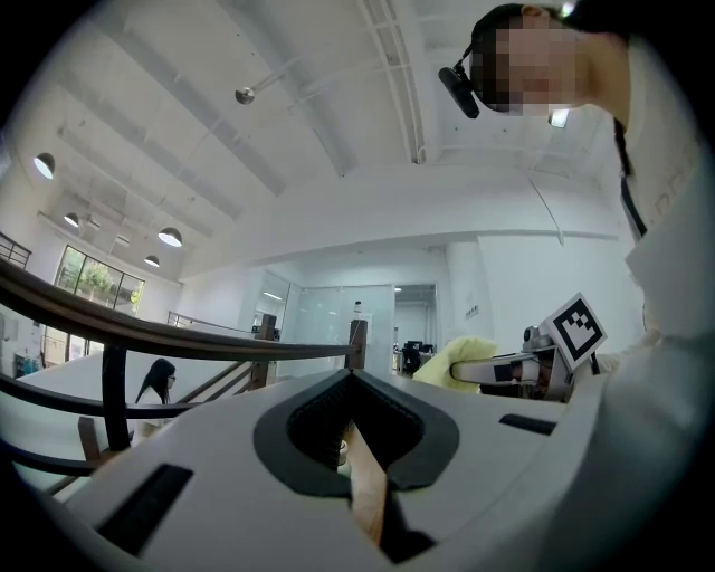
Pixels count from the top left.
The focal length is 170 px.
Judging by depth only, is the cloth @ <450, 361> nearer to the viewer than point <227, 368>?
Options: Yes | No
Answer:
Yes
Measure how far the cloth @ <450, 361> and point <420, 310> are from each other.
Options: 2.72 m | 4.87 m
Answer:
4.87 m
In the actual world, point <227, 368> is how far from point <340, 139>?
Options: 7.25 m | 3.67 m
Answer:
3.67 m
Range to point <420, 310>?
Options: 7.25 m | 2.01 m | 4.72 m | 3.08 m
Answer:
4.72 m
